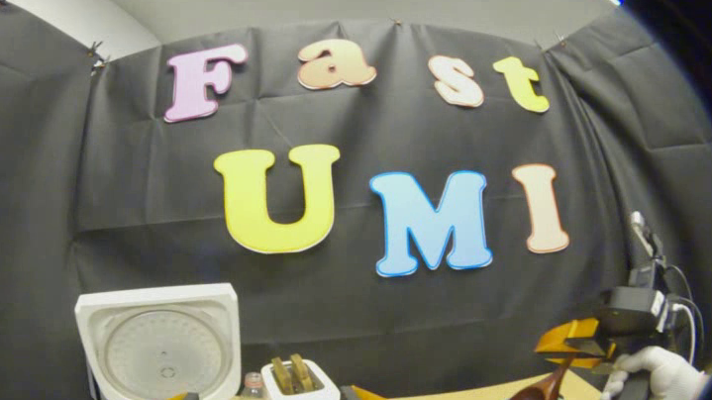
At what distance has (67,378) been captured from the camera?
1.645 ft

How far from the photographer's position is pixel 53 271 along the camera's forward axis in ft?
1.976

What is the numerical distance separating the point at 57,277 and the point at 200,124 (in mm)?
743

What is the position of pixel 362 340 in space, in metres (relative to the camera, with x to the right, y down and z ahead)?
(0.039, 0.453, 0.837)

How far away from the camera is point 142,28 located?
1.927m

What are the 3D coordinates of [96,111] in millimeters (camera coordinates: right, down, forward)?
(-932, -448, 867)

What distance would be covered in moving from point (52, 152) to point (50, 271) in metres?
0.458

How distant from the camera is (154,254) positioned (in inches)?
31.22

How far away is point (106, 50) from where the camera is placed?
101.2cm

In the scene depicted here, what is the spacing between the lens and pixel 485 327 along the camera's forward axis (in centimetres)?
87.8

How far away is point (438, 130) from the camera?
39.88 inches

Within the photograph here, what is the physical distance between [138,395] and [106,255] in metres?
0.627

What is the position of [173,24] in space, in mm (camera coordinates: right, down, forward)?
(-1366, -1839, 2021)

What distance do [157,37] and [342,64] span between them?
2.289m

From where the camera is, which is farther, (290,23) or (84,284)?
(290,23)

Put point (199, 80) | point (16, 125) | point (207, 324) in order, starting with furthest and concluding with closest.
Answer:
point (199, 80), point (16, 125), point (207, 324)

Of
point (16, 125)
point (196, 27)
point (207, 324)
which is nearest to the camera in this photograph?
point (207, 324)

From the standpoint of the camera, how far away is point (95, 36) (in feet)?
4.355

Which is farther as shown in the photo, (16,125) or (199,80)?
(199,80)

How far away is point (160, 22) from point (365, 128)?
7.878ft

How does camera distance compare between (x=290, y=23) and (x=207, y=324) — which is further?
(x=290, y=23)

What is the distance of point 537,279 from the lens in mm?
922

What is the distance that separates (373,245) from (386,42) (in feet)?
2.851
